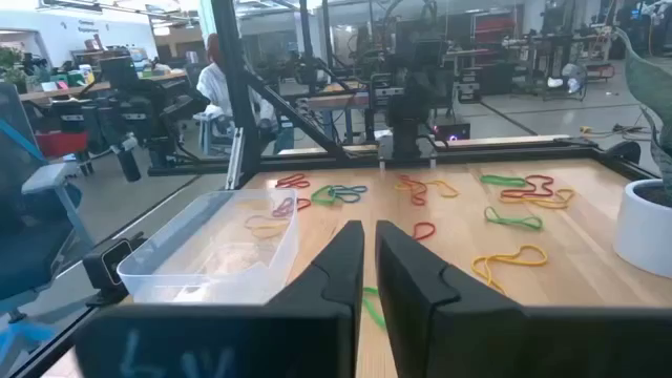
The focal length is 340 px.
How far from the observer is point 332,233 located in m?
0.499

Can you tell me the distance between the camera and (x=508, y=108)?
3787 mm

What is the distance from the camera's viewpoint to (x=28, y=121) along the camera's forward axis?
1470 mm

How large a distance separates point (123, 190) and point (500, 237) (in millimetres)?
3449

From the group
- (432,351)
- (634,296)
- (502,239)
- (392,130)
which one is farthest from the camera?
(392,130)

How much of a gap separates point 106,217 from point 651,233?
3001mm

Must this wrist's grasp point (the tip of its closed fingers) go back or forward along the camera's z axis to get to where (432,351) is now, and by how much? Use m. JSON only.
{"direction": "back", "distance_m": 0.046}

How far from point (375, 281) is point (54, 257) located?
136.4cm

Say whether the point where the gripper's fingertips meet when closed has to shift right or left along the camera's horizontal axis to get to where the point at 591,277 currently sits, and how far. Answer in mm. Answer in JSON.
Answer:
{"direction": "right", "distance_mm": 259}

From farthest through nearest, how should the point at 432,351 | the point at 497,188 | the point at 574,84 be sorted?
1. the point at 574,84
2. the point at 497,188
3. the point at 432,351

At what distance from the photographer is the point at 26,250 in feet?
4.055

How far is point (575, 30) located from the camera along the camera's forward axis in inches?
155.71

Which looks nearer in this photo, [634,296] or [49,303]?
[634,296]

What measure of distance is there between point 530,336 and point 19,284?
5.243 ft

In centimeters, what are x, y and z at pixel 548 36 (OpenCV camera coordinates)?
(252.4, -179.5, 399.4)

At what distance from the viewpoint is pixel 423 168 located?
2.404 ft

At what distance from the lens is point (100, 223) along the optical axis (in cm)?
244.8

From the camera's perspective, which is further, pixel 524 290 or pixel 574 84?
pixel 574 84

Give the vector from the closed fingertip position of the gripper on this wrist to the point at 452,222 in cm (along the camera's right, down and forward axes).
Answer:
(16.1, 3.1, 39.0)

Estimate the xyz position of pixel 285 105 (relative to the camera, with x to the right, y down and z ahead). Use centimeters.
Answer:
(-10.9, -18.0, 74.6)

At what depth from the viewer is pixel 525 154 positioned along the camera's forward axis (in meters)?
0.716

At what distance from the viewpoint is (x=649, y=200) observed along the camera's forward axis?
37.8 cm

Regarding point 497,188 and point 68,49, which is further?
point 68,49

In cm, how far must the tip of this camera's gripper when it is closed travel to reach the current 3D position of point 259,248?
39.2

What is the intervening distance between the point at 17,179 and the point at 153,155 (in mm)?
1025

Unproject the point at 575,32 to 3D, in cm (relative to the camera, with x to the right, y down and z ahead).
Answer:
(282.3, -182.9, 395.8)

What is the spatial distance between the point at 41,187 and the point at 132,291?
1.297 meters
